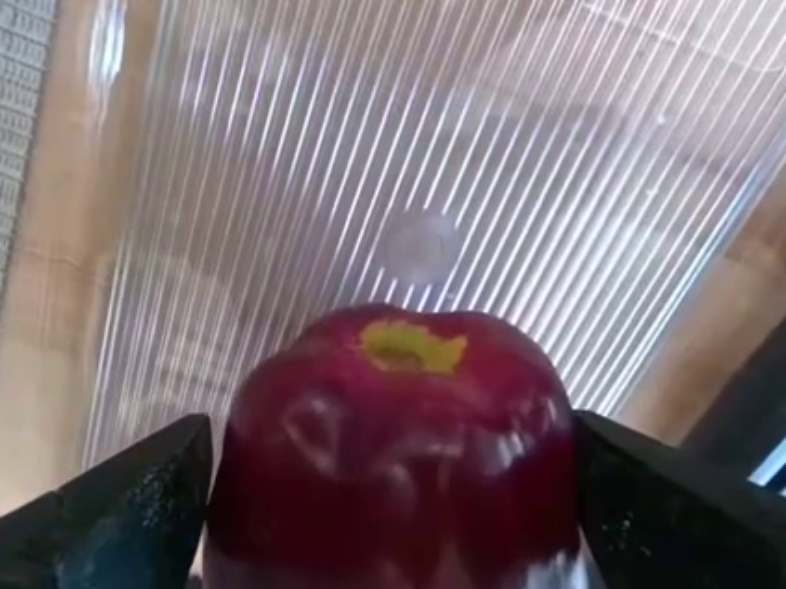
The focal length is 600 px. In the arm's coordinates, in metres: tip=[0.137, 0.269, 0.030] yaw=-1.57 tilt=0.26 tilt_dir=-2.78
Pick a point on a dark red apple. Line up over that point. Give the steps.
Dark red apple: at (389, 472)
Going straight down, the gripper lands at: (390, 433)
Offset right in the image ≈ -0.005 m
Offset up in the image ≈ 0.013 m, ignoring height (the point only appears below the landing spot because of the viewpoint)
Image right, in the arm's axes = (cos(yaw), sin(yaw)) = (cos(-1.57), sin(-1.57)) = (0.001, -1.000)
Image up, in the arm's axes = (-sin(yaw), cos(yaw)) = (1.000, 0.001)
Move = offset right · image right + offset up · image up = -0.005 · (0.001, -1.000) + 0.013 · (1.000, 0.001) = (0.013, 0.005) m
Target = tip + move = (0.137, 0.269) + (0.013, 0.005) = (0.150, 0.274) m
Length of the move = √(0.013² + 0.005²) = 0.014 m
Already lined up (within 0.02 m)? 0.014 < 0.02, so yes
